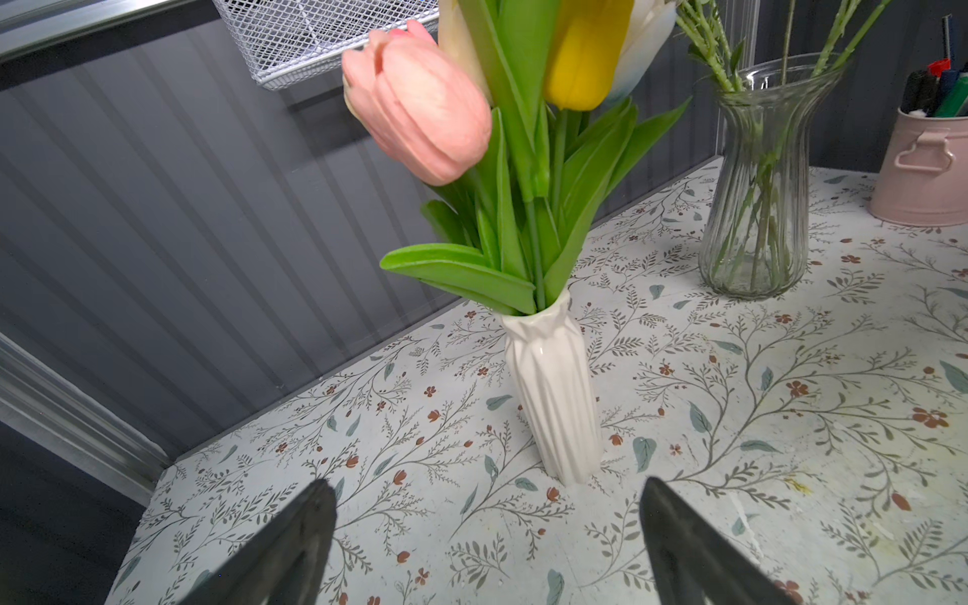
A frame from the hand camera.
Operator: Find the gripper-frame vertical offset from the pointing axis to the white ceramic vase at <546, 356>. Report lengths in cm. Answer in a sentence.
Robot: For the arm to point straight at the white ceramic vase at <546, 356>, its up/down shift in the gripper's frame is 4.3 centimetres down.
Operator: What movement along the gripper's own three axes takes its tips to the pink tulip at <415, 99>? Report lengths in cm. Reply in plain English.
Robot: Approximately 2.0 centimetres to the left, 9.3 centimetres up and 5.2 centimetres forward.
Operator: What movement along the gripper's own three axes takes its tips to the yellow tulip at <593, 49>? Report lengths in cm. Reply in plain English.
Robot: Approximately 4.1 centimetres to the right, 11.0 centimetres up and 9.2 centimetres forward.
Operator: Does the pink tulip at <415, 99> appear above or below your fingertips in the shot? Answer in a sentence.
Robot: The pink tulip at <415, 99> appears above the fingertips in the shot.
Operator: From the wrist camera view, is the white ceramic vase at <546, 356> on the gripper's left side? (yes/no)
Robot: No
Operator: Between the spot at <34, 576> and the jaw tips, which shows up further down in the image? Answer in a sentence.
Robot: In the image, the spot at <34, 576> appears further down.
